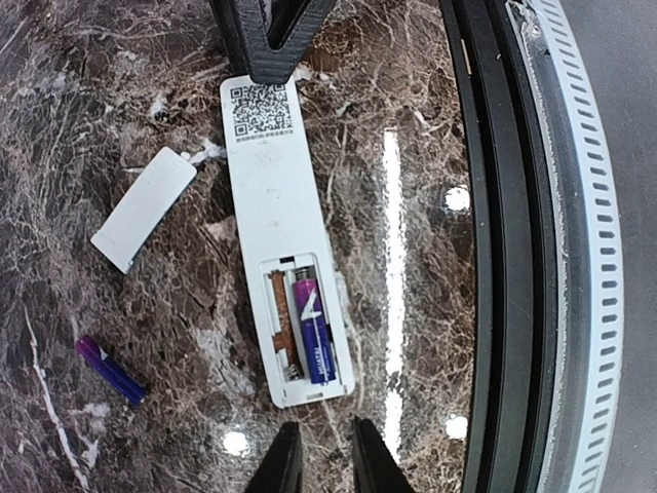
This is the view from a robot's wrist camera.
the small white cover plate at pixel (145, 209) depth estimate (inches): 6.1
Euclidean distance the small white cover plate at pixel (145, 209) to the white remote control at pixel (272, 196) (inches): 2.6
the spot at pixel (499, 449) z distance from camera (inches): 6.2
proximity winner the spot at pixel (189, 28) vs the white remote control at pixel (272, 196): white remote control at pixel (272, 196)
